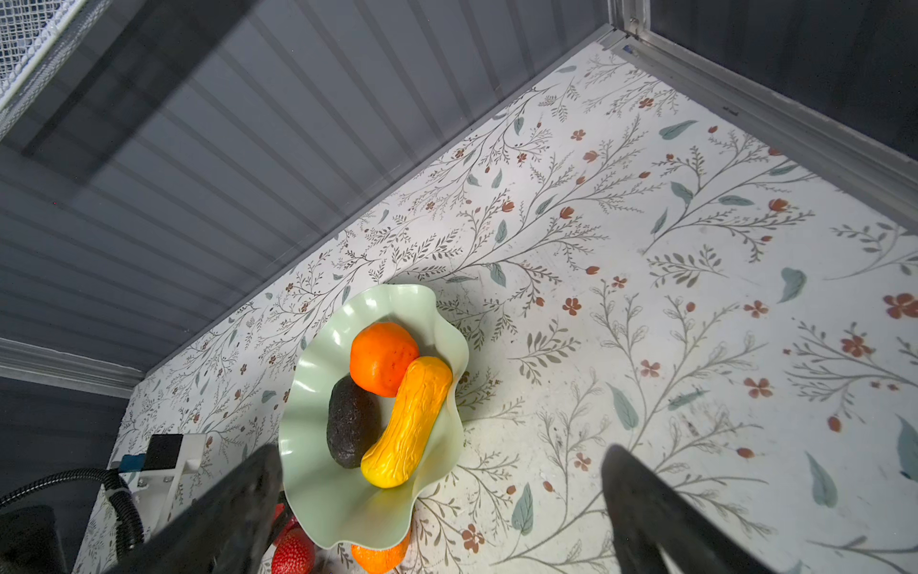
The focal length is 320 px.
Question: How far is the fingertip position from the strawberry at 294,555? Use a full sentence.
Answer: The straight-line distance between the gripper tips and the strawberry at 294,555 is 11.8 in.

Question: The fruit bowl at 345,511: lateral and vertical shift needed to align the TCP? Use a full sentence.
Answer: The gripper is lined up with the fruit bowl at 345,511 once it moves 3.3 in left and 8.4 in down.

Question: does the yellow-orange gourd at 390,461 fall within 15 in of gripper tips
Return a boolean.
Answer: true

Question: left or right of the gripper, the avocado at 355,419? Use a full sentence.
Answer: With respect to the fingers, the avocado at 355,419 is located on the left.

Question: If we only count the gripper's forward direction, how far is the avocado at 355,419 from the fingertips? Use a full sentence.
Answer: The approach-axis offset between the TCP and the avocado at 355,419 is 6.7 in.

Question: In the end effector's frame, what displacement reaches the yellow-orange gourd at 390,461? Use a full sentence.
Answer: Using the gripper's own axes, the move from the fingertips to the yellow-orange gourd at 390,461 is 1.7 in left, 6.9 in down and 5.0 in forward.

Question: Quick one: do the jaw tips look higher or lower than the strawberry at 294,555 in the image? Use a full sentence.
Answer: In the image, the jaw tips appear higher than the strawberry at 294,555.

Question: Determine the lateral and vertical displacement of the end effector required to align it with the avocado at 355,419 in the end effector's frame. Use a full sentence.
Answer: Aligning the claw with the avocado at 355,419 in gripper coordinates takes 3.4 in left and 6.9 in down.

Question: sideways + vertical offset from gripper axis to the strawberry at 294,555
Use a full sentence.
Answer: The in-plane displacement from the gripper axis to the strawberry at 294,555 amounts to 5.2 in left and 9.9 in down.

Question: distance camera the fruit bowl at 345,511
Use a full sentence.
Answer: The picture puts the fruit bowl at 345,511 at a depth of 11.2 in.

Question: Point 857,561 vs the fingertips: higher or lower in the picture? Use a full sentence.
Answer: Point 857,561 is lower in the picture.

